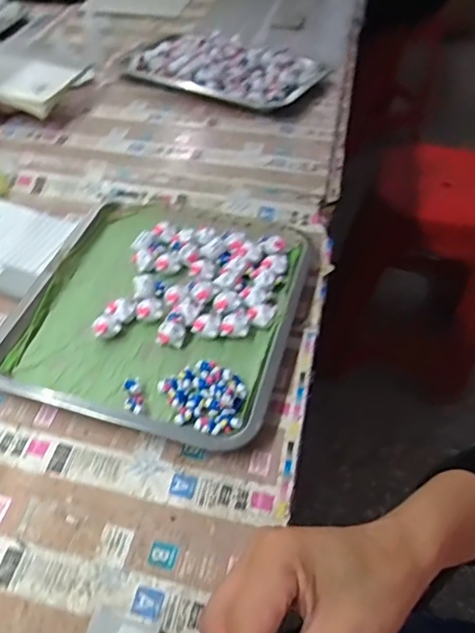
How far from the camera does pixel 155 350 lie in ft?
1.684

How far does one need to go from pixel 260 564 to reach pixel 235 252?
40.6 cm

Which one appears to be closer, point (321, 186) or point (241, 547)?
point (241, 547)

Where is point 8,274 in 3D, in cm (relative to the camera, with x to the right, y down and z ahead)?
(-24.9, -4.5, 57.4)

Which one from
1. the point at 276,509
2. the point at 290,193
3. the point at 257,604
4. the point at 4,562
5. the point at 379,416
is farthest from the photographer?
the point at 379,416

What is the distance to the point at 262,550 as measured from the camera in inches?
10.03

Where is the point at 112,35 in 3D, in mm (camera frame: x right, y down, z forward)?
(-226, -488, 1015)

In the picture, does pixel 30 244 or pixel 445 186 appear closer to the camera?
pixel 30 244

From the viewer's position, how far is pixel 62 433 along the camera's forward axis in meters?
0.444

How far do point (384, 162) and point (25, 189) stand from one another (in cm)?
75.3

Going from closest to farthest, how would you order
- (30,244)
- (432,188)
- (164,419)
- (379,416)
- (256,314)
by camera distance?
(164,419), (256,314), (30,244), (432,188), (379,416)

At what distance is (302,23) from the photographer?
100.8 cm

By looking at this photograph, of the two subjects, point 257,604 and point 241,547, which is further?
point 241,547

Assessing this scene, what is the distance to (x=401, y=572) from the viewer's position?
261 mm

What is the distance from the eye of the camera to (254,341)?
0.527m

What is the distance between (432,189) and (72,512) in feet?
3.150

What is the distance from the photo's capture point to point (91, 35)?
3.083 feet

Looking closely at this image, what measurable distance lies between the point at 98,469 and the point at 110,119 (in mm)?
550

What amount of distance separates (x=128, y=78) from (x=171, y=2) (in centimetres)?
38.6

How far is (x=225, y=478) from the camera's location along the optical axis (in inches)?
16.71

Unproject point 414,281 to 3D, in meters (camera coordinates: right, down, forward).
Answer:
(0.430, -0.075, 1.452)

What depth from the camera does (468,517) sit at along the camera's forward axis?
30.9 cm

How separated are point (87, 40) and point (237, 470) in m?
0.832
